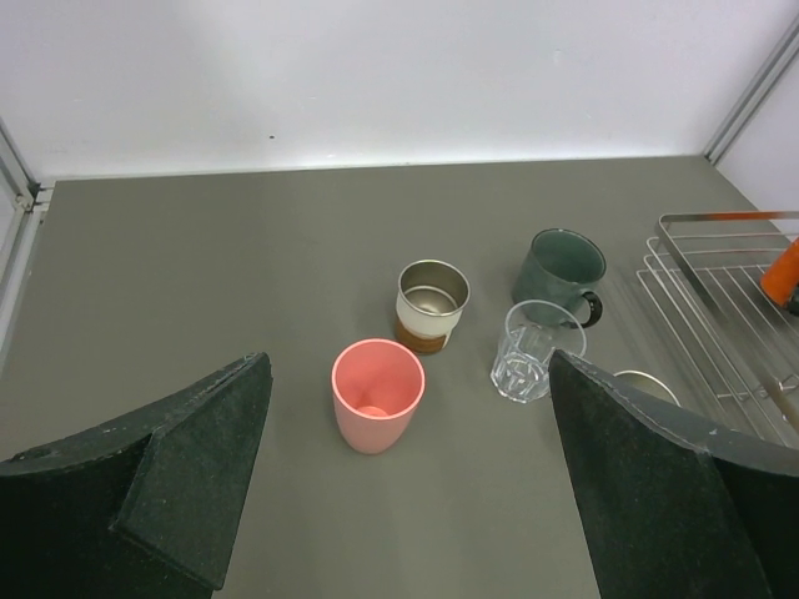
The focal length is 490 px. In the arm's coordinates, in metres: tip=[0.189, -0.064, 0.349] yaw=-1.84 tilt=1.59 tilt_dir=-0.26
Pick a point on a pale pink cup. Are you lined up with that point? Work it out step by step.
Pale pink cup: at (378, 377)
Spot straight below the gripper: (355, 589)
Error right in the image ≈ 0.006 m
Error up in the image ≈ 0.172 m
Image right, in the arm's axes = (cos(yaw), sin(yaw)) = (cos(-1.84), sin(-1.84)) = (-0.266, -0.964)
Image up, in the arm's axes = (-sin(yaw), cos(yaw)) = (0.964, -0.266)
Move = error right × image right + error up × image up = 0.006 × (-0.266, -0.964) + 0.172 × (0.964, -0.266) = (0.164, -0.052) m
Target = tip + move = (0.189, -0.064) + (0.164, -0.052) = (0.353, -0.116) m
Length of the move = √(0.164² + (-0.052)²) = 0.172 m
Lined up (within 0.02 m)? 0.172 ≥ 0.02, so no
